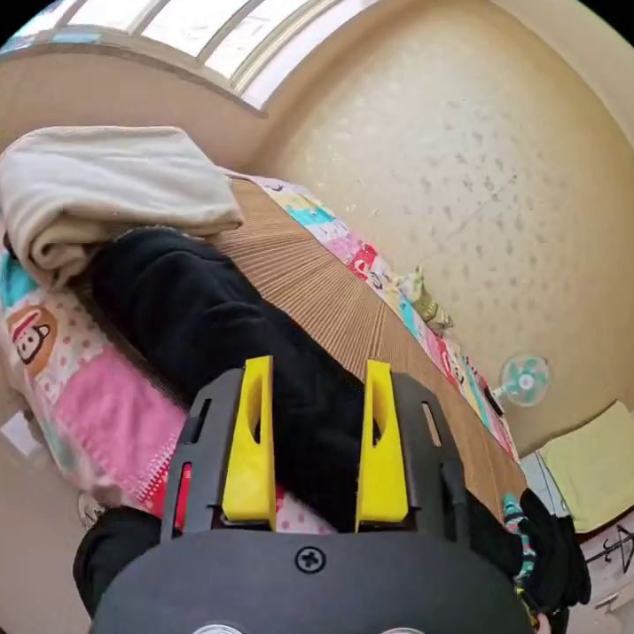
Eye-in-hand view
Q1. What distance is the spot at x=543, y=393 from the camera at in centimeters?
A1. 127 centimeters

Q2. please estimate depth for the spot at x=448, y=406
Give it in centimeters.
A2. 81 centimeters

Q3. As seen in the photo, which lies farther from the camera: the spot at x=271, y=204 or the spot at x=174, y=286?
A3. The spot at x=271, y=204

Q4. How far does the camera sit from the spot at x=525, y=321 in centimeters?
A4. 155 centimeters

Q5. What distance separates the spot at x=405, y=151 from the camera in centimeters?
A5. 152 centimeters

